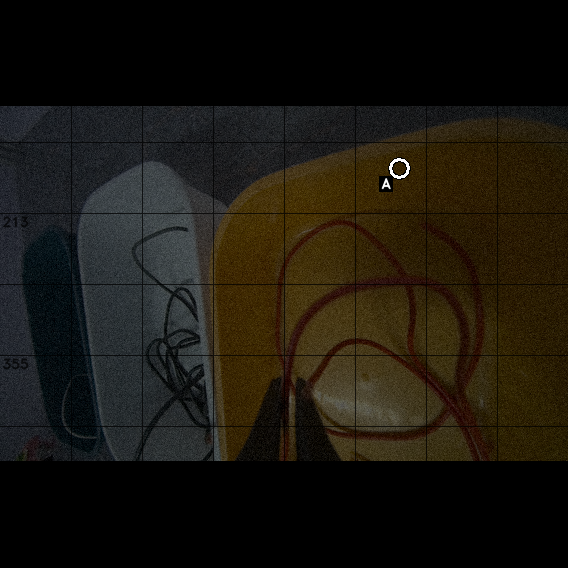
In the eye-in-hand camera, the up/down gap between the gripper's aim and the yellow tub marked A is 3.5 in up.
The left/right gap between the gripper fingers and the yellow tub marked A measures 1.9 in right.
